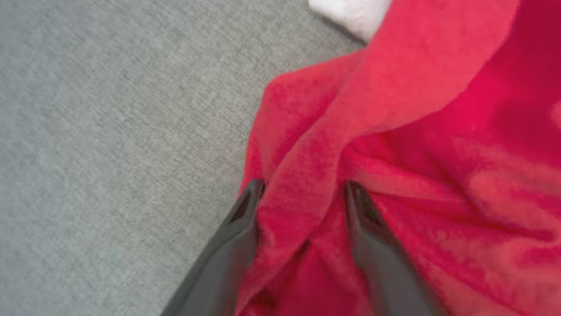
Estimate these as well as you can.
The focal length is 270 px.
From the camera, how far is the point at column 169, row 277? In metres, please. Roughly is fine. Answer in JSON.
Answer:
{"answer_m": 0.11}
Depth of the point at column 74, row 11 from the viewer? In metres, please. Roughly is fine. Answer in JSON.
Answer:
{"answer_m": 0.11}
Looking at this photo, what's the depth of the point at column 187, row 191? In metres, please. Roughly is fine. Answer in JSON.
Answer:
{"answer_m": 0.11}
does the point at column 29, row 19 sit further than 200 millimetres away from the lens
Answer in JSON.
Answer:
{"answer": false}
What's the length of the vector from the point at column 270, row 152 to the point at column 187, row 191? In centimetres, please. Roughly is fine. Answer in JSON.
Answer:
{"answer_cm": 4}
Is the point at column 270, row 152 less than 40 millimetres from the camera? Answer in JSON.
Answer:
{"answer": false}
